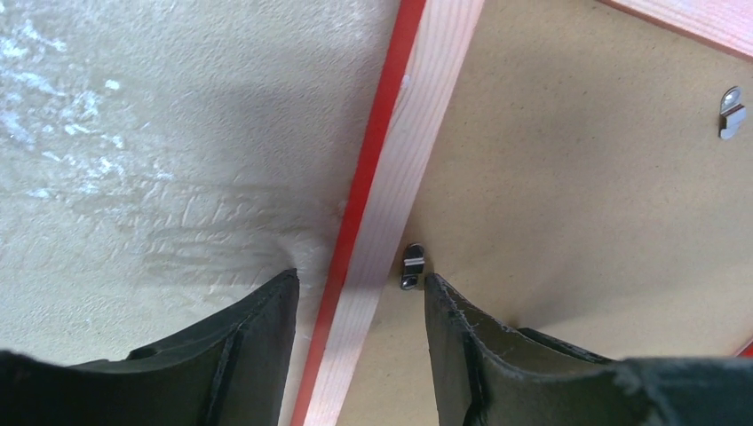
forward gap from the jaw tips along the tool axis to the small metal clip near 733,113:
2.1 inches
